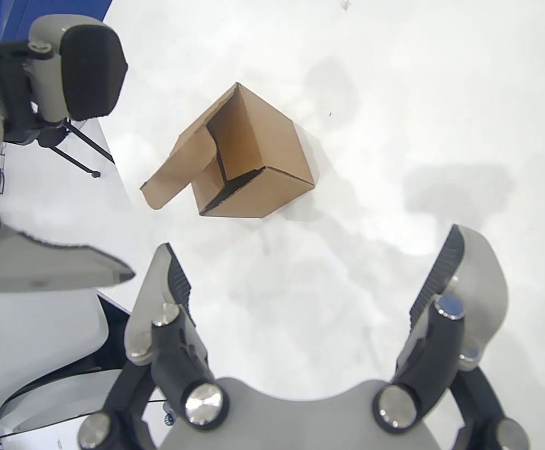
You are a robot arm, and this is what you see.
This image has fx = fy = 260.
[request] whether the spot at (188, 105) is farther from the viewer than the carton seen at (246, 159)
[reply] Yes
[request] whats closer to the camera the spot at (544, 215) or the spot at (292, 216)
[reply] spot at (544, 215)
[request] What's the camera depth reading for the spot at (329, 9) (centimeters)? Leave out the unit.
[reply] 25
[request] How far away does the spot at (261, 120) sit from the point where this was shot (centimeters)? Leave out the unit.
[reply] 21
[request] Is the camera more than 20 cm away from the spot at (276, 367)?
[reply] Yes
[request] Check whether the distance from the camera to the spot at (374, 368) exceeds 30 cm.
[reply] No
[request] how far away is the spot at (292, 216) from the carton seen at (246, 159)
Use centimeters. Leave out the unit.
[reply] 9
